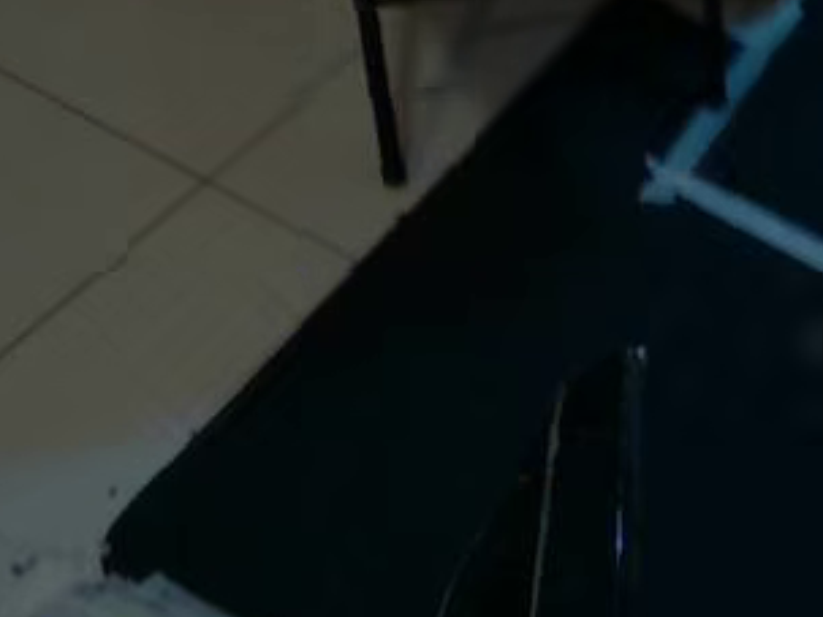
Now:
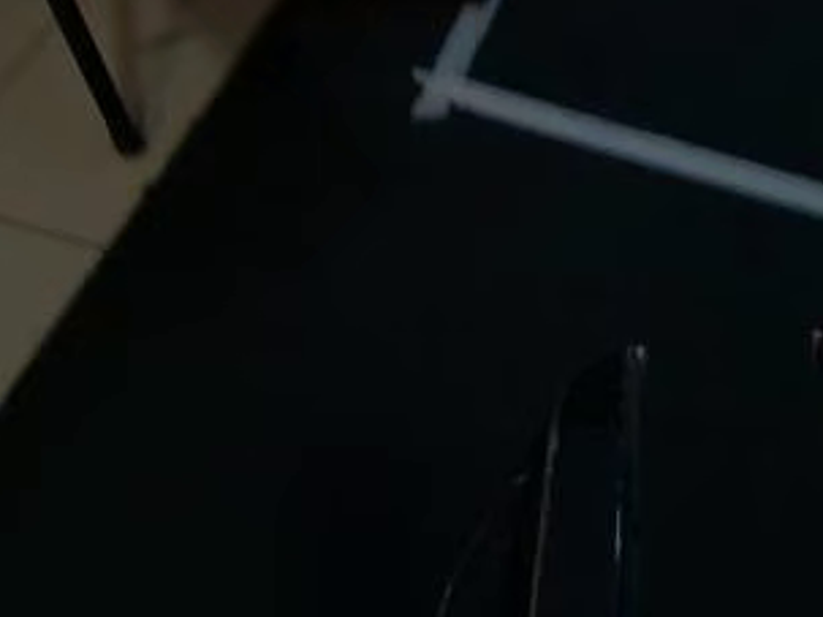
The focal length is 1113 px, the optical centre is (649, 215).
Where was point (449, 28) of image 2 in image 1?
[683, 125]
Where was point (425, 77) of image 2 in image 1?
[655, 165]
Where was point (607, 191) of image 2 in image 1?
[807, 302]
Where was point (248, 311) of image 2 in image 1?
[472, 342]
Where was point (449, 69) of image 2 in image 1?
[678, 161]
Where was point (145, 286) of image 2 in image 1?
[387, 302]
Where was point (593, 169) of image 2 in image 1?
[798, 279]
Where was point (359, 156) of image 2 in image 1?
[589, 225]
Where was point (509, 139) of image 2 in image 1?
[724, 236]
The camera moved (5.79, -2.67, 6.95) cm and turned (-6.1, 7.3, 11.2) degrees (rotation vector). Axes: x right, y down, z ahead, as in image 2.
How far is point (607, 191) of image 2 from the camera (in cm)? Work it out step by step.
Same point in image 1: (807, 302)
Lens distortion: small
Corrected for the turn = (807, 302) rotated by (6.1, -7.3, -11.2) degrees = (667, 165)
Parallax in x = 667 - 607 = 60 px
Pixels from centre = 667 - 649 = 18 px
Depth = (focal length * move right - pixels from centre * move ahead) / parallax = (1113 * 5.79 - 18 * 6.95) / 60 = (6444.27 - 125.1) / 60 = 6319.17 / 60 = 105.3 cm
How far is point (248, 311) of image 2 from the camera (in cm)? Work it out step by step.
Same point in image 1: (472, 342)
Lens distortion: small
Corrected for the turn = (472, 342) rotated by (6.1, -7.3, -11.2) degrees = (343, 272)
Parallax in x = 343 - 248 = 95 px
Pixels from centre = 343 - 649 = -306 px
Depth = (focal length * move right - pixels from centre * move ahead) / parallax = (1113 * 5.79 - (-306) * 6.95) / 95 = (6444.27 - (-2126.7)) / 95 = 8570.97 / 95 = 90.2 cm
